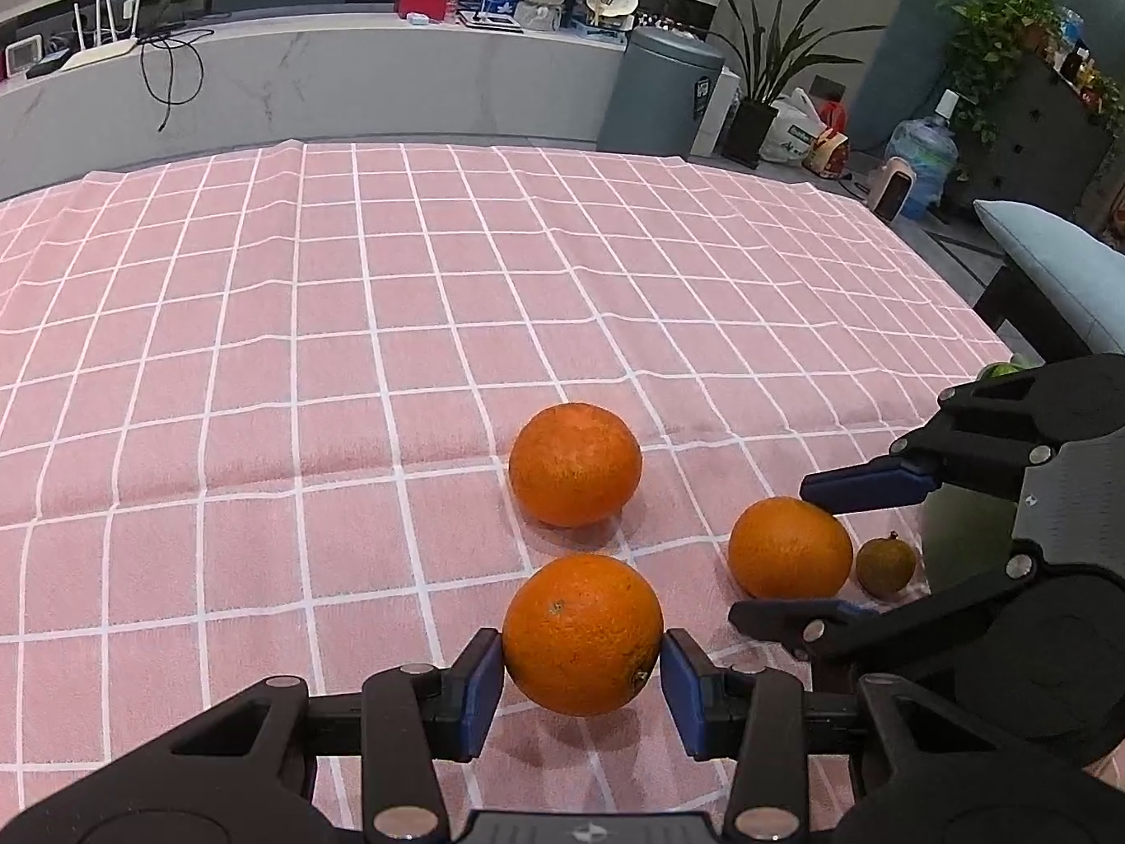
Q: Jaw opening for the orange at (583,635)? Roughly is fine.
A: 40 millimetres
Q: how far is it the pink checked tablecloth at (273,377) to the orange at (583,635)
Roughly is fine.
A: 185 millimetres
Q: Looking at this photo, is the orange at (583,635) or the small brown fruit at (886,566) farther from where the picture was taken?
A: the small brown fruit
